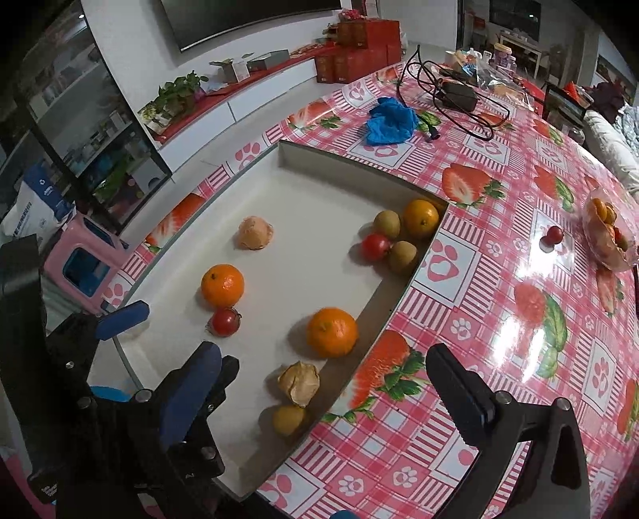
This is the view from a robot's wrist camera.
Operator: The papery husked fruit at (255, 233) width?
Robot: About 34 millimetres
Operator: Which is farther away in this picture, the small yellow fruit at (288, 418) or the shallow white tray?
Robot: The shallow white tray
